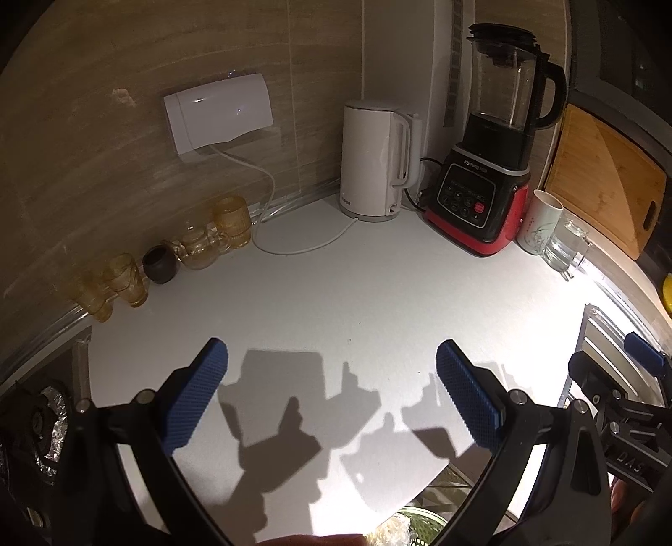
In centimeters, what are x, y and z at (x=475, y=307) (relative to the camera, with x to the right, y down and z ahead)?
(24.5, 5.9, 38.9)

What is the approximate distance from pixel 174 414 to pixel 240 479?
0.831 ft

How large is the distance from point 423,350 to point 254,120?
0.47 meters

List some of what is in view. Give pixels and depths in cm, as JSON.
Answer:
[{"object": "mug", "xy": [537, 222], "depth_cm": 43.3}, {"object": "white kettle", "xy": [376, 166], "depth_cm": 48.1}, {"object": "white tabletop", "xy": [336, 294], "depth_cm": 42.0}, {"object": "red-and-black blender", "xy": [483, 201], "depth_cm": 42.4}]

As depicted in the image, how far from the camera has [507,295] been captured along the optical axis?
0.40 m

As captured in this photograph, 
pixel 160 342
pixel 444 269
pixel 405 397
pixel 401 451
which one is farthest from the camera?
pixel 444 269

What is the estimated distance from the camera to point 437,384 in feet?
0.99

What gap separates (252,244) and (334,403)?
35.9cm

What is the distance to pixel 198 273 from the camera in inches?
18.17

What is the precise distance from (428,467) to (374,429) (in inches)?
3.38

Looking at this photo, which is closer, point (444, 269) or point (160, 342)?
point (160, 342)

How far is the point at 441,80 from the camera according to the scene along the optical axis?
1.328 feet

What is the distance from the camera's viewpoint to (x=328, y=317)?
388 mm

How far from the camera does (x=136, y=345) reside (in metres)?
0.34

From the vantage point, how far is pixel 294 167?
1.863 feet

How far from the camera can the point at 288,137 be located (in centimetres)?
50.8

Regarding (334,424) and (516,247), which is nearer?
(334,424)

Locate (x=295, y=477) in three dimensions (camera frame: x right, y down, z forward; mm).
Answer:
(-40, 230, 223)
